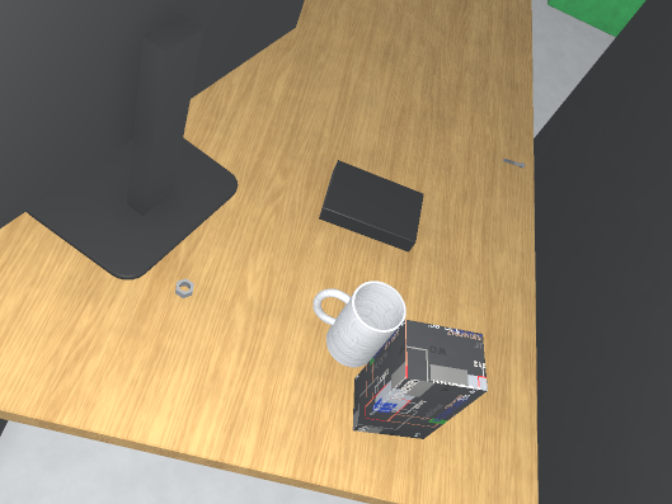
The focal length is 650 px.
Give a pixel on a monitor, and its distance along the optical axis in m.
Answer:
(60, 90), 0.579 m

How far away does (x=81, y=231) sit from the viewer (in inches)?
31.59

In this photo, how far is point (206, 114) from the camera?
0.972 meters

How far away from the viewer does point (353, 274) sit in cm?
89.9

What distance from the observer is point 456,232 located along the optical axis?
100.1 centimetres

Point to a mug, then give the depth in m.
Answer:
(355,334), 0.760 m

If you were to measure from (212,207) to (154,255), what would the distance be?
106mm

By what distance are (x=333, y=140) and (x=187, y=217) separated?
0.930ft

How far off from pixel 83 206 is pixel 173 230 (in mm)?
106

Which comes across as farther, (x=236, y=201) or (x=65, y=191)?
(x=236, y=201)

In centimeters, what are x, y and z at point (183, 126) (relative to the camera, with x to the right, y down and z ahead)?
(-17.3, -14.4, 76.5)

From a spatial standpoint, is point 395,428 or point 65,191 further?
point 65,191

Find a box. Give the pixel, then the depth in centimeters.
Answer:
(372, 206), 93.9 centimeters

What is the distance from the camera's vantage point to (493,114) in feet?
3.909

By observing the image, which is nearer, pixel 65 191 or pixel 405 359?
pixel 405 359

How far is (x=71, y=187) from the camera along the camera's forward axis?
830 mm

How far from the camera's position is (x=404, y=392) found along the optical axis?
67.5cm

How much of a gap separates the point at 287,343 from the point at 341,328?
0.076 meters

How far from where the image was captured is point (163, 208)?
2.797ft

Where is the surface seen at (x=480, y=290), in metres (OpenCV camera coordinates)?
(0.218, 0.058, 0.954)
